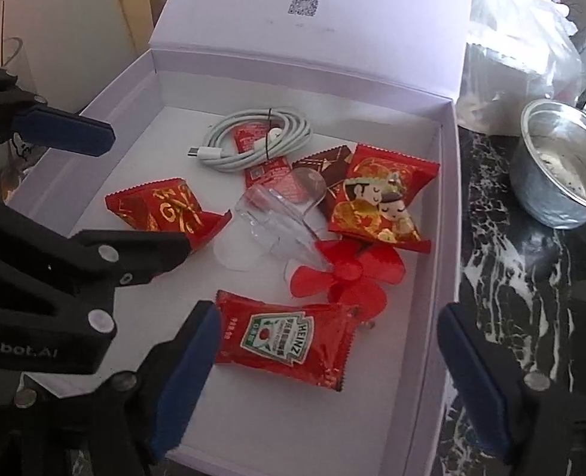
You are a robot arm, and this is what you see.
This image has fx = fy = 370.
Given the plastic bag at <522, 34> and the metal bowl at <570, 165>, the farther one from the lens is the metal bowl.
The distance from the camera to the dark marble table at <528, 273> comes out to 20.4cm.
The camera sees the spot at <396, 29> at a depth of 20.8cm.
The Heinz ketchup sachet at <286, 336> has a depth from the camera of 15.9cm.
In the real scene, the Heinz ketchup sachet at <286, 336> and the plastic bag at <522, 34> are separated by 25.2cm, point to point.
